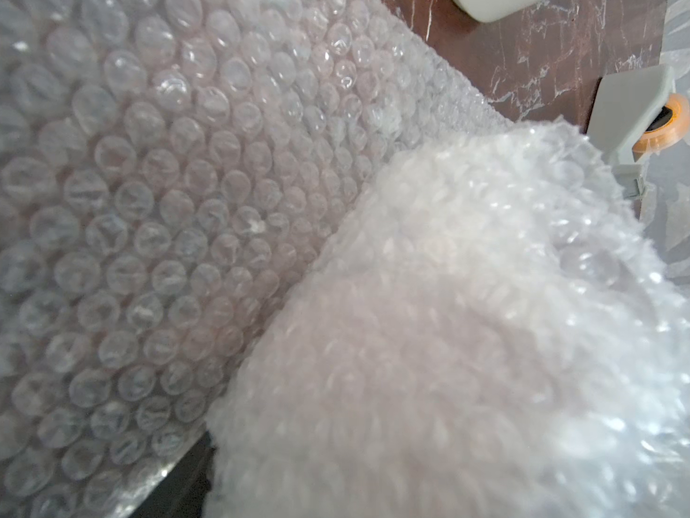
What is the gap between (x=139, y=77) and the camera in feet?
0.266

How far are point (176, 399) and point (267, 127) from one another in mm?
86

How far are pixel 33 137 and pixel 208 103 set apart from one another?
4.2cm

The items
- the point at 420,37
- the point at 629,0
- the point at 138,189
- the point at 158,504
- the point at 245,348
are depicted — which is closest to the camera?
the point at 158,504

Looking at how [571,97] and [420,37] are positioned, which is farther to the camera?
[571,97]

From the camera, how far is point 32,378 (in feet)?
0.240

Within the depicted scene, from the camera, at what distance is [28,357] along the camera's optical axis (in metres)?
0.072

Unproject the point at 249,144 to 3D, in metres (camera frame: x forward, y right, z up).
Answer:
(0.101, -0.031, 0.034)

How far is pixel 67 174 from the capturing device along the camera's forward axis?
0.242ft

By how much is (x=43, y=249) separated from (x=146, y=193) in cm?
2.6

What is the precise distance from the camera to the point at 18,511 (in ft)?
0.242

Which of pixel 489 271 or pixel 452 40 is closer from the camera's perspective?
pixel 489 271

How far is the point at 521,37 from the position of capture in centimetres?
21.5

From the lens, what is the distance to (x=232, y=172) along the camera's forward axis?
9.9 centimetres

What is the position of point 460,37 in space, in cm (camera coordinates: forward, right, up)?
(17.2, 6.1, 11.1)

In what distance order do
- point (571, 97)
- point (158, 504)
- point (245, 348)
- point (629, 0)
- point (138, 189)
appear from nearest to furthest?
point (158, 504)
point (138, 189)
point (245, 348)
point (571, 97)
point (629, 0)

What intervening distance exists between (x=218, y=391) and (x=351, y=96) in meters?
0.113

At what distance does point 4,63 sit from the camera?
66 mm

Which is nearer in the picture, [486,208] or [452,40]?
[486,208]

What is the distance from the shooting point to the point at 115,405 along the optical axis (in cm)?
8.5

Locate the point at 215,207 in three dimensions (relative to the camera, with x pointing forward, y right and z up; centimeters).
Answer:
(9.7, -4.0, 1.5)

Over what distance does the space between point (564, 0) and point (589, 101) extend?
0.099 metres

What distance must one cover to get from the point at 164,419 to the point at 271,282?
0.167 ft
